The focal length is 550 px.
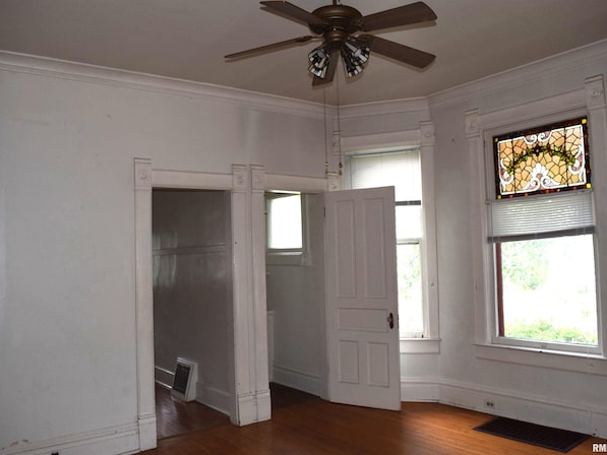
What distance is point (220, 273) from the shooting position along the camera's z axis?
555 centimetres

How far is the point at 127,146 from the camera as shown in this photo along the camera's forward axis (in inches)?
182

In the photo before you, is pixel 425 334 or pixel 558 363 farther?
pixel 425 334

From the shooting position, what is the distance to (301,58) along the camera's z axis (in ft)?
14.7

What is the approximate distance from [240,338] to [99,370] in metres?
1.29

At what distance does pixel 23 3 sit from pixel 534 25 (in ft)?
11.3

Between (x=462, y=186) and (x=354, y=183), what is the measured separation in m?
1.17

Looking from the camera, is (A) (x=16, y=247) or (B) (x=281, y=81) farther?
(B) (x=281, y=81)

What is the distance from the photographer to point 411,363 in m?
5.67

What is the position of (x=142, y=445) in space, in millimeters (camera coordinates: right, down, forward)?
(-1306, 1773, 4488)

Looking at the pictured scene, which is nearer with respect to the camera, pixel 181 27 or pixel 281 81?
pixel 181 27

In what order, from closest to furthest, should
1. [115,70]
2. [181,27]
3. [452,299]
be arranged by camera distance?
1. [181,27]
2. [115,70]
3. [452,299]

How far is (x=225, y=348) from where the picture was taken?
5460 millimetres

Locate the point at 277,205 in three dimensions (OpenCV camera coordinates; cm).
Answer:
(-32, -27, 671)

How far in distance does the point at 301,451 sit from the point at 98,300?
2.00 metres

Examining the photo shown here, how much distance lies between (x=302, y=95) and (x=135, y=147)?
175 centimetres

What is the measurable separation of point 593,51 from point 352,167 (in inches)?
98.5

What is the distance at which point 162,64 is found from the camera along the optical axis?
4469 millimetres

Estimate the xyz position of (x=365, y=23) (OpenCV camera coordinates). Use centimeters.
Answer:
(31, -103, 279)

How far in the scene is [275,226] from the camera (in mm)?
6806

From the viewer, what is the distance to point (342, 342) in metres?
5.64

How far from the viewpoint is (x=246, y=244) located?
5239 mm

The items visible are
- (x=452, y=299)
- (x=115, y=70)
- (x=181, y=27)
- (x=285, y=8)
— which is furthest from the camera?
(x=452, y=299)
